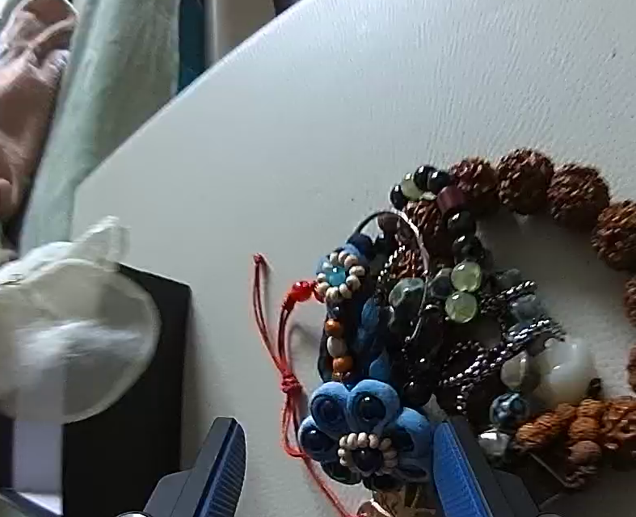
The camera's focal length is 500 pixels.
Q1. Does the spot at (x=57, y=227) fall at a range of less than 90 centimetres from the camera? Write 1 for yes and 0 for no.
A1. 1

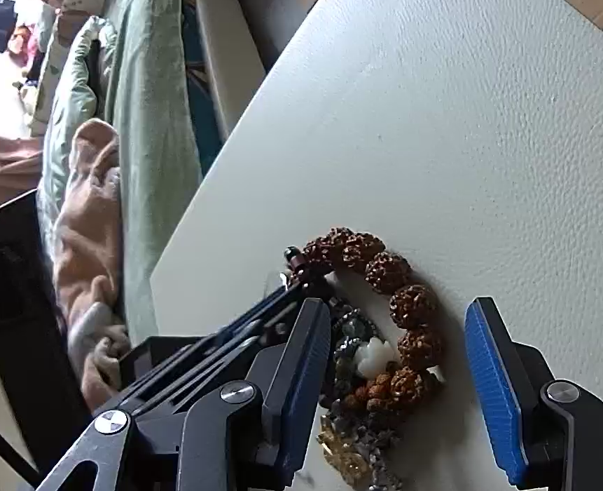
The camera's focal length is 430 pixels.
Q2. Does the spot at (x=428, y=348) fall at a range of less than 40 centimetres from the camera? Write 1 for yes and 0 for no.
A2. 1

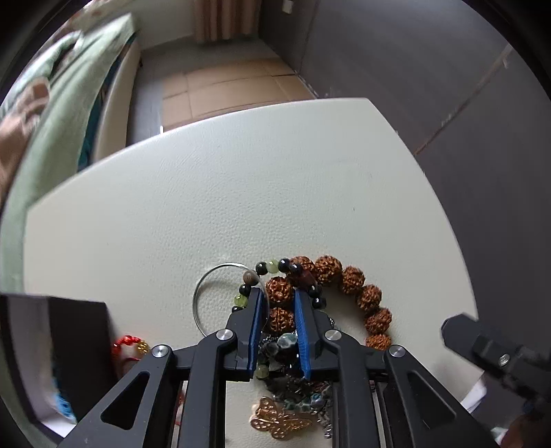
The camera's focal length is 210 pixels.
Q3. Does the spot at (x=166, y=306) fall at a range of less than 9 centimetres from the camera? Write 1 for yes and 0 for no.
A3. 0

